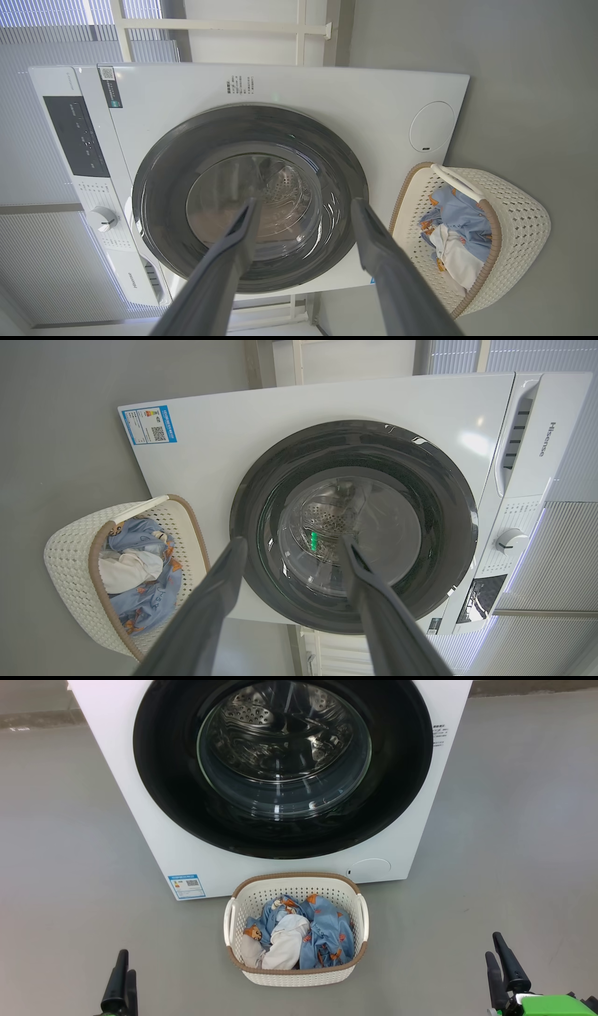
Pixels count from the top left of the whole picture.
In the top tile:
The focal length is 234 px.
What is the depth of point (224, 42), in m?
1.11
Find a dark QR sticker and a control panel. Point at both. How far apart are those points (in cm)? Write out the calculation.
Dark QR sticker: at (110, 86), depth ≈ 35.7 cm
Control panel: at (74, 135), depth ≈ 38.1 cm
Offset across the image ≈ 11.1 cm
Depth offset = 38.1 - 35.7 = 2.4 cm
Total distance = sqrt(offset across the image^2 + depth offset^2) = sqrt(11.1^2 + 2.4^2) = 11.4 cm
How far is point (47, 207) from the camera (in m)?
1.11
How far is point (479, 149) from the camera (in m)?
0.46
